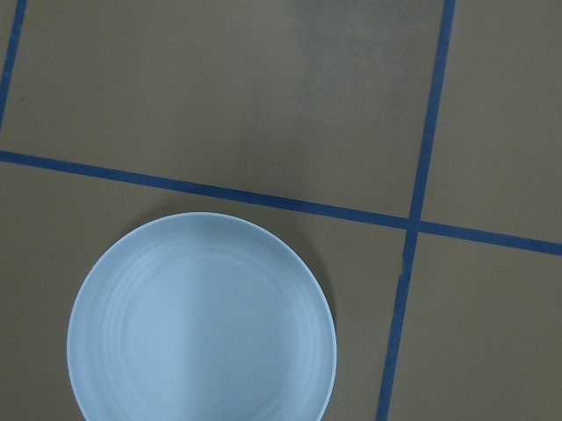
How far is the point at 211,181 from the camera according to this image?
370 millimetres

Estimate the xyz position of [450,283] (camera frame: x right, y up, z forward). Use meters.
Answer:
(0.145, -0.065, 0.352)

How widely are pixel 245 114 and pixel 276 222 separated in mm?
102

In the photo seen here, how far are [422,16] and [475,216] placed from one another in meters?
0.184

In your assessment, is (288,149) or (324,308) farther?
(288,149)

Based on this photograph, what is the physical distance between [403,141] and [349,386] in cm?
22.0

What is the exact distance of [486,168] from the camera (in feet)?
1.159

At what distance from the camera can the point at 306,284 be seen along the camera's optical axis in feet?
1.116

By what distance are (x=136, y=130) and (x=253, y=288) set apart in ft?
0.596

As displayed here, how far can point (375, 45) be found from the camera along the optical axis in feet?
1.195

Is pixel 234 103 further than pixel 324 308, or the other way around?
pixel 234 103

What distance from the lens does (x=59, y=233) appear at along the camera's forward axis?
14.83 inches

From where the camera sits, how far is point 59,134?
1.250 feet

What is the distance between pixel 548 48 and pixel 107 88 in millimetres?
398

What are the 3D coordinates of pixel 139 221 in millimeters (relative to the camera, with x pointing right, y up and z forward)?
(-131, -11, 373)

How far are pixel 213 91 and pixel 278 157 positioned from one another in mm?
86

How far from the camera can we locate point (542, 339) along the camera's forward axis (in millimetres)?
345

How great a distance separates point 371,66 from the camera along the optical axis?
0.364m

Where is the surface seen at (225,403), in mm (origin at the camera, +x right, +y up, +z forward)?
(-50, -171, 356)

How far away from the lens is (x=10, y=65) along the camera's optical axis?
38.6 centimetres
